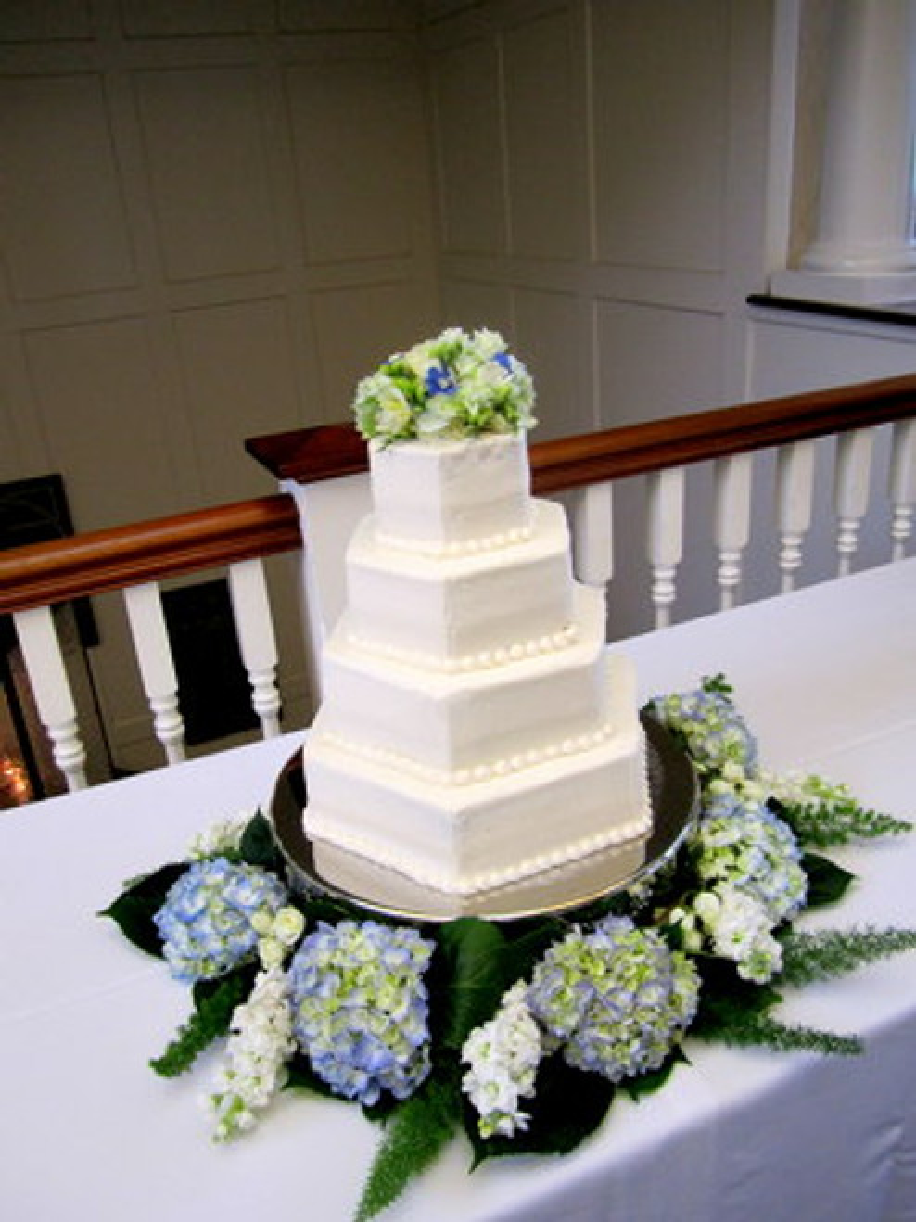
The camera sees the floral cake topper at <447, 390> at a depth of 1.6 m.
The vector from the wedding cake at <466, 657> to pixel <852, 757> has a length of 0.7 m.
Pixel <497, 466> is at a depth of 1.6 m.
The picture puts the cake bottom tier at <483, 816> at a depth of 1.6 m.
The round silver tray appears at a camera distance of 1.7 m.
